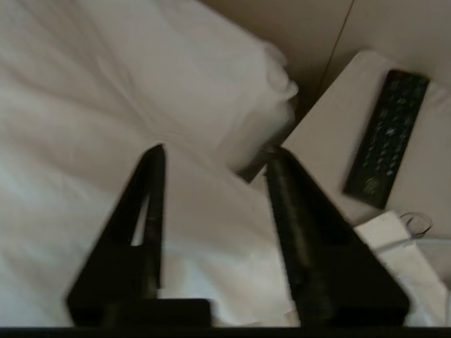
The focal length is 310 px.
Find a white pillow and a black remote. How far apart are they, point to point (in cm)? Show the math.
White pillow: pixel (196, 72), depth ≈ 38.1 cm
Black remote: pixel (388, 135), depth ≈ 39.7 cm
Offset in the image plane ≈ 25.9 cm
Depth offset = 39.7 - 38.1 = 1.6 cm
Straight-line distance = √(offset in the image plane² + depth offset²) = √(25.9² + 1.6²) = 25.9 cm
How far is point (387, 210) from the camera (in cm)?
37.9
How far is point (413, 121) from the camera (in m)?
0.397
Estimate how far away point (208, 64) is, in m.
0.386
